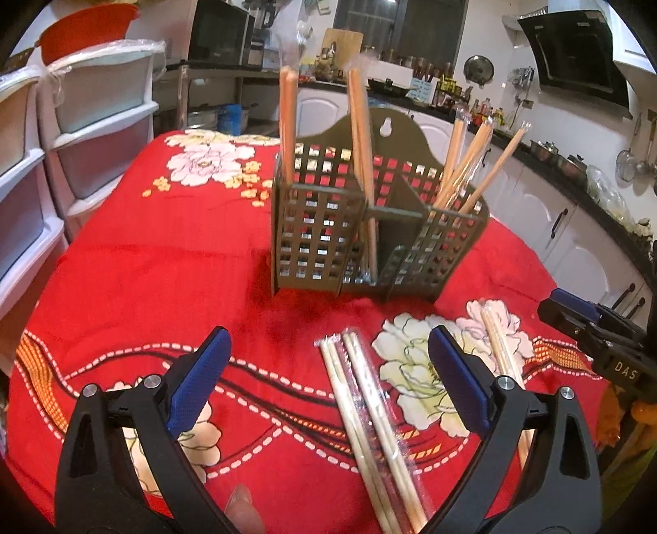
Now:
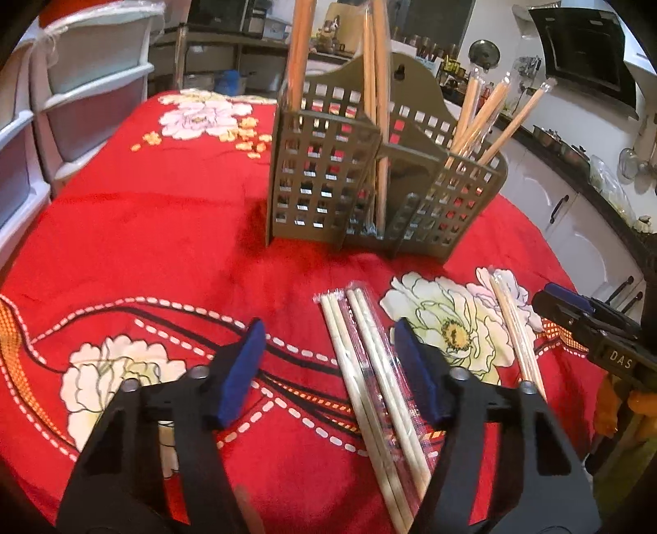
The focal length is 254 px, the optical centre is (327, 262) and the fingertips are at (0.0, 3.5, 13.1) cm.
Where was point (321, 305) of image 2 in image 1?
[321, 349]
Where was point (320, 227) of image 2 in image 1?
[318, 278]
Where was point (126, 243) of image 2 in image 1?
[146, 292]
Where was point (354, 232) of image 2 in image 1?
[350, 281]
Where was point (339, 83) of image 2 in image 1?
[331, 142]
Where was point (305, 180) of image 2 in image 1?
[303, 242]
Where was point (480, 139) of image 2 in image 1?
[465, 182]
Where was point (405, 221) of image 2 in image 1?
[395, 269]
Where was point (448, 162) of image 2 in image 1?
[430, 216]
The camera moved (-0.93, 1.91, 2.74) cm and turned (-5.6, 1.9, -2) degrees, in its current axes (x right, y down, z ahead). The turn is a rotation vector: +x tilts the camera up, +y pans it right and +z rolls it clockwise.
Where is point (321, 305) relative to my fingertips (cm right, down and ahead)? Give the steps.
Match in image 1: (321, 349)
Lens distortion: too large to triangulate
Depth by eye ≈ 16.4 cm
Right of the camera = (x − centre x) × depth / focal length = (321 − 327) × 16.4 / 254 = -0.4 cm
Down from the camera = (y − centre y) × depth / focal length = (305 − 262) × 16.4 / 254 = 2.8 cm
Offset = (right, down, depth) − fingertips = (-0.4, 2.8, 16.4) − (0.0, 3.5, 13.1) = (-0.4, -0.7, 3.3) cm
If I closed now, would that point be between the fingertips? no
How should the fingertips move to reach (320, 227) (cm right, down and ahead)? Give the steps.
Match in image 1: (318, 278)
Lens distortion: small
With the camera's turn undone = (318, 278) rotated by (5.6, -1.9, 2) degrees = (309, 253)
Disparity in y = 253 − 227 = 26 px
Pixels from centre = 253 − 262 = -9 px
Depth = (focal length × move down − pixels from centre × move ahead) / disparity = (254 × 1.91 − (-9) × 2.74) / 26 = (485.14 − (-24.66)) / 26 = 509.8 / 26 = 19.6 cm
Right of the camera = (x − centre x) × depth / focal length = (320 − 327) × 19.6 / 254 = -0.5 cm
Down from the camera = (y − centre y) × depth / focal length = (227 − 262) × 19.6 / 254 = -2.7 cm
Offset = (right, down, depth) − fingertips = (-0.5, -2.7, 19.6) − (0.0, 3.5, 13.1) = (-0.5, -6.2, 6.5) cm
If I closed now, would that point be between the fingertips? no
